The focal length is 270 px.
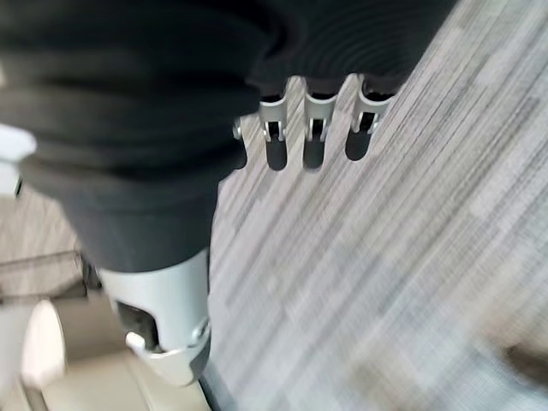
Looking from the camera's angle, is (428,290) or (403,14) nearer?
(403,14)

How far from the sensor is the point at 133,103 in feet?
0.18

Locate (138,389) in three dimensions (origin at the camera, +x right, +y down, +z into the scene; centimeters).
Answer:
(-34.6, 48.2, 76.5)

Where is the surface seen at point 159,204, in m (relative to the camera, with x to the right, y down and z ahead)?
(-0.028, -0.004, 0.074)

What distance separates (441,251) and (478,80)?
337 mm

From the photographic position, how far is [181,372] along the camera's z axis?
0.534 ft

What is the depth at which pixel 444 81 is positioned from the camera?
21.97 inches

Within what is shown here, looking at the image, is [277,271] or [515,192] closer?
[515,192]

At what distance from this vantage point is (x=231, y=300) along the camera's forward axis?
0.88 metres

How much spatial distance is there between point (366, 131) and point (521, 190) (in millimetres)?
457

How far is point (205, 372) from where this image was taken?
922 mm

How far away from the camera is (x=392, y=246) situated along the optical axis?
1.936ft

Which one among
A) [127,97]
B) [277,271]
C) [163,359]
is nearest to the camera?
[127,97]

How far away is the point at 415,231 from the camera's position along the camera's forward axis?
564 mm

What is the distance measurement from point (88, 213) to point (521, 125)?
0.66 metres

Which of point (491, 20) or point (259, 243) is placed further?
point (259, 243)

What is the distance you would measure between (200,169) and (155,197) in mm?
14

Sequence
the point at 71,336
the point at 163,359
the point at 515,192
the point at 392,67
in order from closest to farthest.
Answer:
the point at 392,67 → the point at 163,359 → the point at 515,192 → the point at 71,336

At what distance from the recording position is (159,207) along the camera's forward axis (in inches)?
2.96

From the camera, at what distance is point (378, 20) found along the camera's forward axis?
0.202ft

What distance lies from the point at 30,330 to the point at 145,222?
1.81 metres

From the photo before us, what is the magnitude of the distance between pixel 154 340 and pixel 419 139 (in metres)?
0.63

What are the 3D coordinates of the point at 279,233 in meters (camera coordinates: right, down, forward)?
(0.054, 0.044, 0.785)
